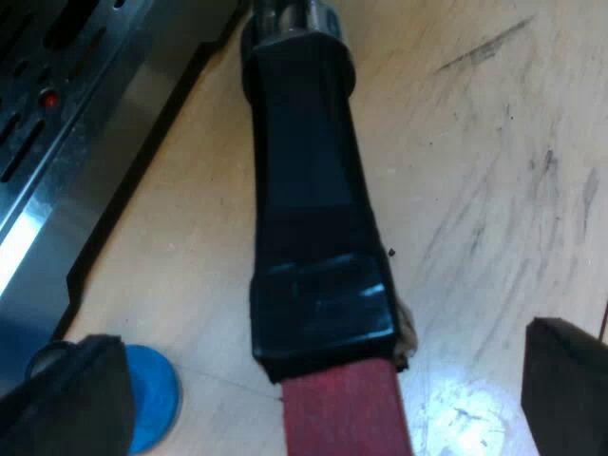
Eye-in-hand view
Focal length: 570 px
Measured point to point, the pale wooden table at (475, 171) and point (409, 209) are 4 centimetres apart.
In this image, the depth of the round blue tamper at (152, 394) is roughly 26 centimetres.
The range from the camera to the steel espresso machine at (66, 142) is 28 centimetres.
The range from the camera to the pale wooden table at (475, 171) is 30 centimetres.
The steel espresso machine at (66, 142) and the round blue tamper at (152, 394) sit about 13 centimetres from each other.
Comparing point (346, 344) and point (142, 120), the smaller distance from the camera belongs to point (346, 344).
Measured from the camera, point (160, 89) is 31 centimetres away.
